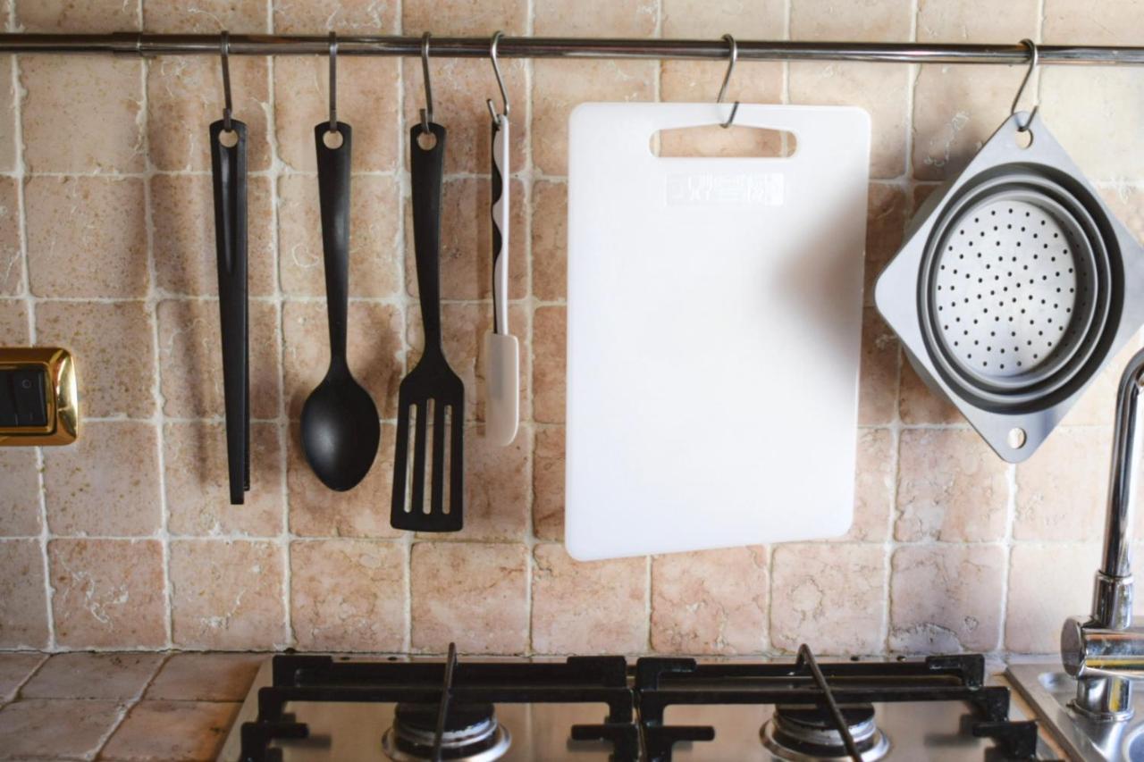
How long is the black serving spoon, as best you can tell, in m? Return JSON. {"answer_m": 0.30}
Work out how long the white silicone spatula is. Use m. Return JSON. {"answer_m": 0.27}
